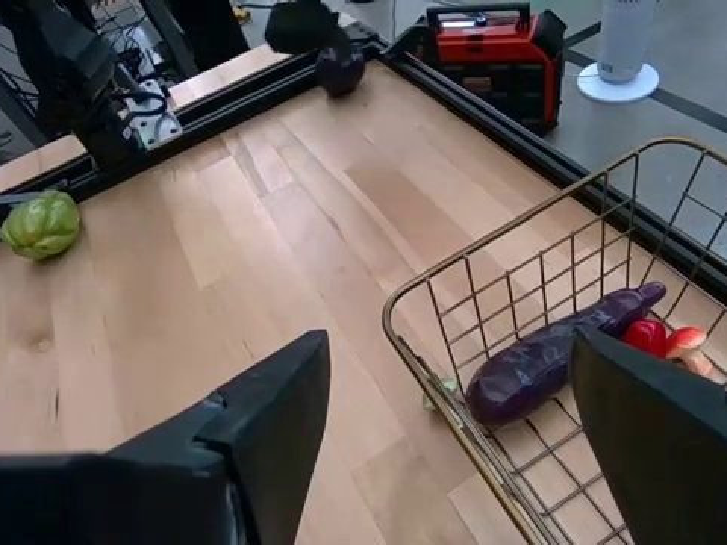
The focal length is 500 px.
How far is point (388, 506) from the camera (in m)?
0.317
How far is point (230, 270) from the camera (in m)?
0.480
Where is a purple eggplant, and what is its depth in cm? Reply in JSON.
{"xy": [524, 376], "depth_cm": 31.5}
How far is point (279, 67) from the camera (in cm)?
68.9
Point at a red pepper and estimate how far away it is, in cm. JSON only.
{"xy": [645, 335], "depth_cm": 33.2}
